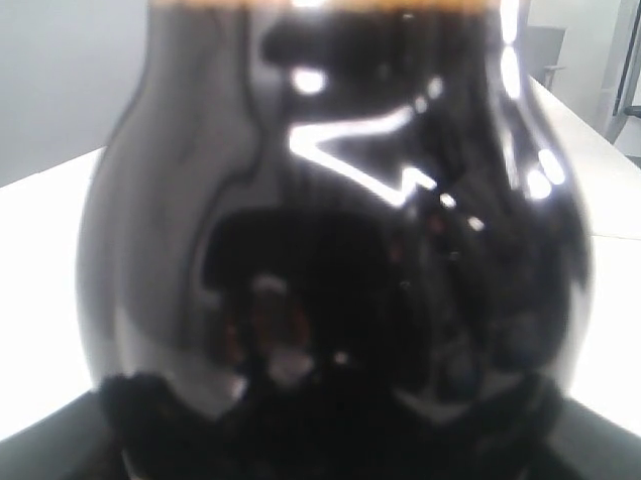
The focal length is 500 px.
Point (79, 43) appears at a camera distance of 98.5cm.
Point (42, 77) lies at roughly 92.2cm from the camera.
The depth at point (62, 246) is 38.1cm.
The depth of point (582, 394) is 26.1cm.
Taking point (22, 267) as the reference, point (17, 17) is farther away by 49.7cm.
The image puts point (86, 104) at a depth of 103.3cm.
